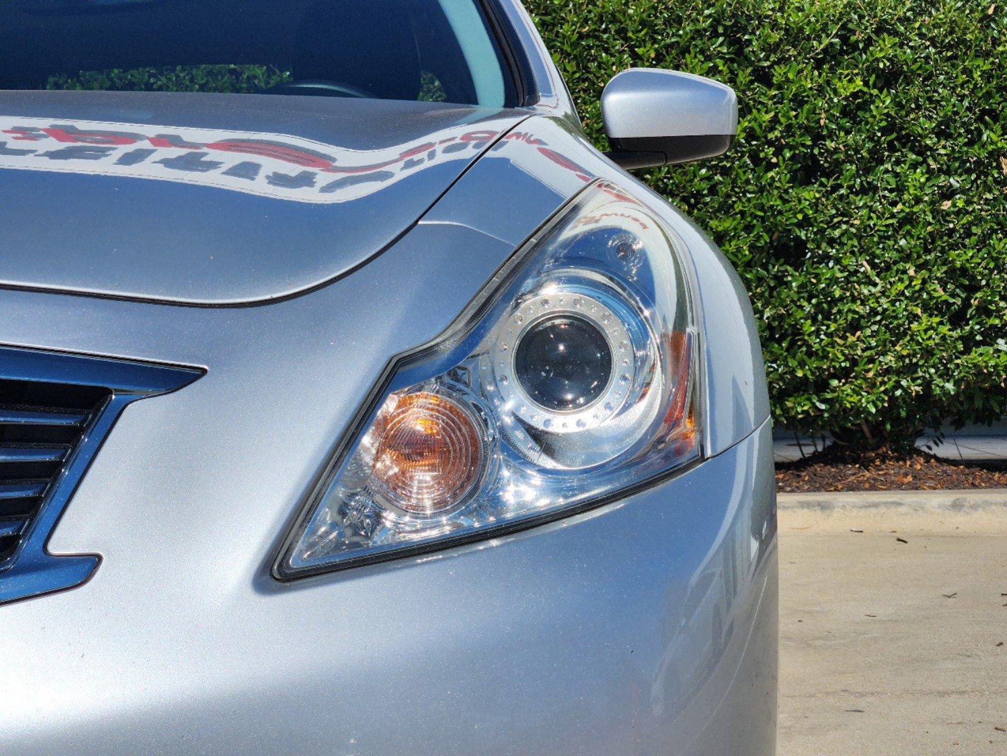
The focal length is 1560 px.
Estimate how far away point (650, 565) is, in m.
1.219
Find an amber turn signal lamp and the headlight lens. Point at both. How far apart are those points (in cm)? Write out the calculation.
Amber turn signal lamp: at (427, 453), depth ≈ 127.5 cm
Headlight lens: at (524, 398), depth ≈ 130.1 cm
Difference in the image plane ≈ 9.1 cm
Depth difference = 130.1 - 127.5 = 2.6 cm
Straight-line distance = sqrt(difference in the image plane^2 + depth difference^2) = sqrt(9.1^2 + 2.6^2) = 9.5 cm
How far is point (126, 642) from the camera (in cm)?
113.9
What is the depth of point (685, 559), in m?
1.234
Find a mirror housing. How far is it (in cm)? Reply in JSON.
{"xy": [667, 117], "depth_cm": 209.9}
